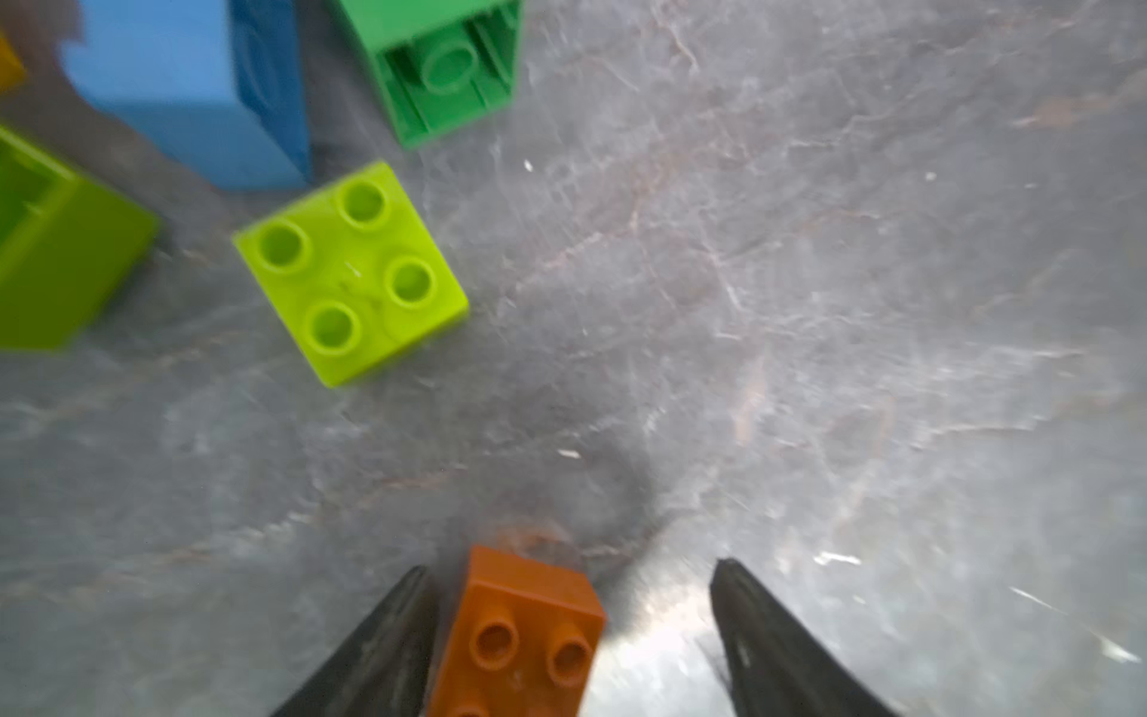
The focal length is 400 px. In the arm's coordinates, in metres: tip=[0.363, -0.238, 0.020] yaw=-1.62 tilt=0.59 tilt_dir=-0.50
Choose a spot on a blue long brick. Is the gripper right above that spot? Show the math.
Blue long brick: at (186, 93)
Where the gripper would land: (570, 587)
Gap right in the picture ≈ -0.069 m
Gap up in the picture ≈ 0.089 m
Picture right, in the arm's axes = (cos(yaw), sin(yaw)) = (cos(-1.62), sin(-1.62)) = (-0.049, -0.999)
Picture up, in the arm's axes = (-sin(yaw), cos(yaw)) = (0.999, -0.049)
Move = gap right × picture right + gap up × picture up = -0.069 × (-0.049, -0.999) + 0.089 × (0.999, -0.049) = (0.092, 0.065) m
Goal = tip + move = (0.363, -0.238) + (0.092, 0.065) = (0.455, -0.173) m
Length of the move = √(0.092² + 0.065²) = 0.113 m
Lined up (within 0.02 m)? 0.113 ≥ 0.02, so no
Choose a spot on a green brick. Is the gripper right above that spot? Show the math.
Green brick: at (447, 67)
Where the gripper would land: (570, 587)
Gap right in the picture ≈ -0.030 m
Gap up in the picture ≈ 0.111 m
Picture right, in the arm's axes = (cos(yaw), sin(yaw)) = (cos(-1.62), sin(-1.62)) = (-0.049, -0.999)
Picture up, in the arm's axes = (-sin(yaw), cos(yaw)) = (0.999, -0.049)
Move = gap right × picture right + gap up × picture up = -0.030 × (-0.049, -0.999) + 0.111 × (0.999, -0.049) = (0.112, 0.025) m
Goal = tip + move = (0.363, -0.238) + (0.112, 0.025) = (0.475, -0.213) m
Length of the move = √(0.112² + 0.025²) = 0.115 m
Lined up (within 0.02 m)? 0.115 ≥ 0.02, so no
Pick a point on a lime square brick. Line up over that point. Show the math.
Lime square brick: at (351, 273)
Where the gripper would land: (570, 587)
Gap right in the picture ≈ -0.047 m
Gap up in the picture ≈ 0.066 m
Picture right, in the arm's axes = (cos(yaw), sin(yaw)) = (cos(-1.62), sin(-1.62)) = (-0.049, -0.999)
Picture up, in the arm's axes = (-sin(yaw), cos(yaw)) = (0.999, -0.049)
Move = gap right × picture right + gap up × picture up = -0.047 × (-0.049, -0.999) + 0.066 × (0.999, -0.049) = (0.068, 0.044) m
Goal = tip + move = (0.363, -0.238) + (0.068, 0.044) = (0.431, -0.194) m
Length of the move = √(0.068² + 0.044²) = 0.081 m
Lined up before the move (within 0.02 m)? 0.081 ≥ 0.02, so no
